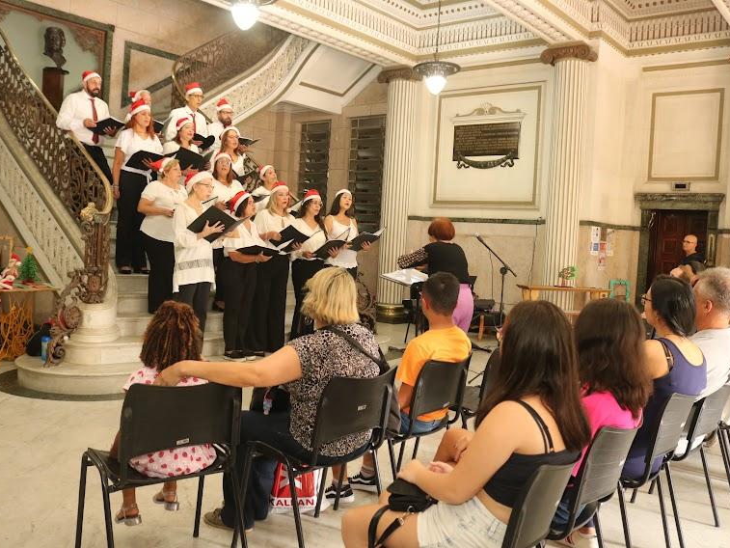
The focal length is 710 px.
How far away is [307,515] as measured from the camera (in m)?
3.28

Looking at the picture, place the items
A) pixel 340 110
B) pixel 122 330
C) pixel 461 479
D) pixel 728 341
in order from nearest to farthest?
pixel 461 479, pixel 728 341, pixel 122 330, pixel 340 110

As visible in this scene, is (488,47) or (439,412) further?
(488,47)

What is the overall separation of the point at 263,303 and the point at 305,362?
365 cm

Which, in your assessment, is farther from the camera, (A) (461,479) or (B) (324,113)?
(B) (324,113)

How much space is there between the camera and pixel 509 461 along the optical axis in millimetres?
1839

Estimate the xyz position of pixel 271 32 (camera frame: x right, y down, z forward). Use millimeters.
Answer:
(-1379, -3563, 10423)

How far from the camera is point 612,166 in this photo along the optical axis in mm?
9695

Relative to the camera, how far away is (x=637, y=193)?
32.3 ft

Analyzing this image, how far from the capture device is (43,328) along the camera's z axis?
5.72 m

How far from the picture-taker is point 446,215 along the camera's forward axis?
10611 mm

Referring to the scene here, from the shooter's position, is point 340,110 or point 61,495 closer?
point 61,495

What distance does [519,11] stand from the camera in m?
8.01

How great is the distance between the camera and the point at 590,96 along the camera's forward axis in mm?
9123

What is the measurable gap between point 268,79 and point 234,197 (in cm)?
435

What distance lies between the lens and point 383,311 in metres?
10.4

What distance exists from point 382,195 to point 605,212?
328cm

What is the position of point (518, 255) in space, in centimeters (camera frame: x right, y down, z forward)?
(214, -26, 984)

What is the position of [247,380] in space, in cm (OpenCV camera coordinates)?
(-41, 37, 247)

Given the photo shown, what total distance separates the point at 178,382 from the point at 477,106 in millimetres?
8391

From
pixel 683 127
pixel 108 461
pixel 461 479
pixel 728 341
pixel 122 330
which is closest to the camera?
pixel 461 479

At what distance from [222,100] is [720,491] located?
20.6 feet

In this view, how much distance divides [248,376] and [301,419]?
42cm
